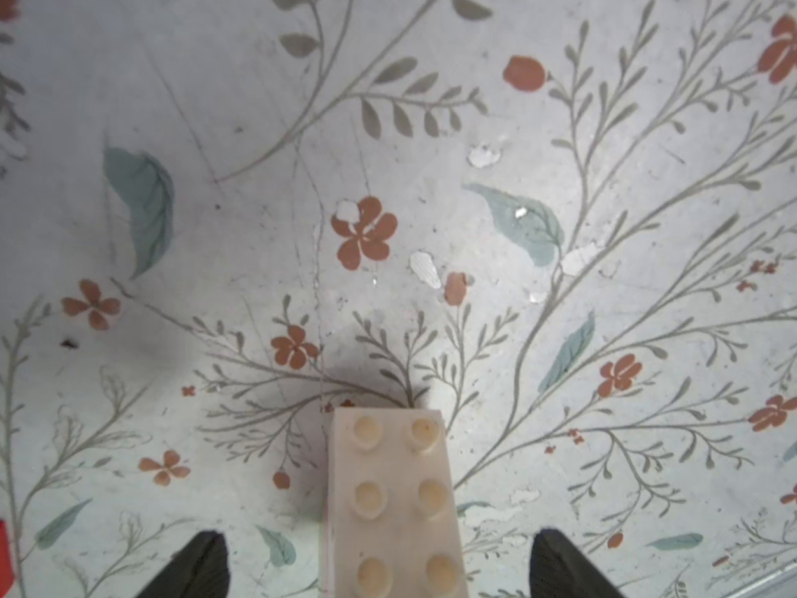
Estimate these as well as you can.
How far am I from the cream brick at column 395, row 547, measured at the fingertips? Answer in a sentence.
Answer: The Euclidean distance from the gripper fingertips to the cream brick at column 395, row 547 is 4 millimeters.
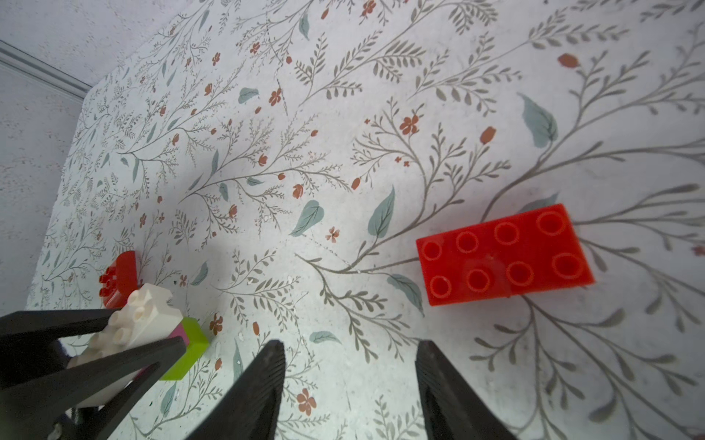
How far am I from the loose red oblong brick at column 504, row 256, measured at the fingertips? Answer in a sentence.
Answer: The Euclidean distance from the gripper fingertips to the loose red oblong brick at column 504, row 256 is 76 millimeters.
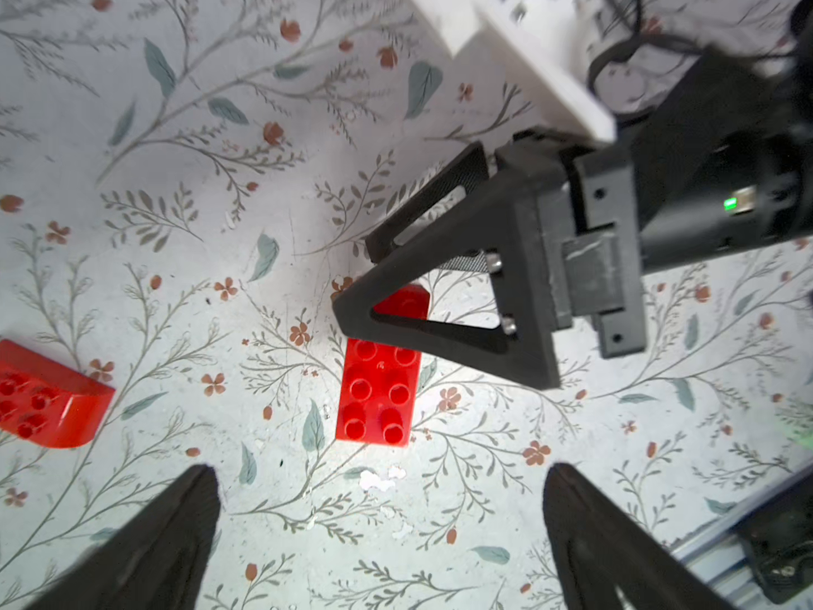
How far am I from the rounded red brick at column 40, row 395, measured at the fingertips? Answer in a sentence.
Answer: The Euclidean distance from the gripper fingertips to the rounded red brick at column 40, row 395 is 199 millimeters.
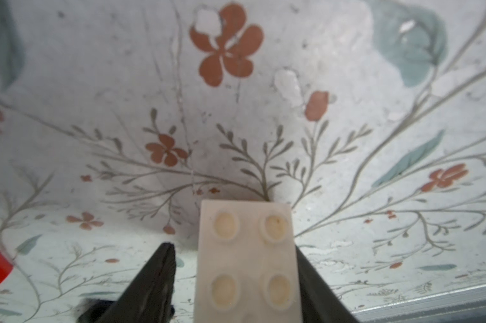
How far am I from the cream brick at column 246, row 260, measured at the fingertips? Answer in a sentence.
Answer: The Euclidean distance from the gripper fingertips to the cream brick at column 246, row 260 is 26 millimeters.
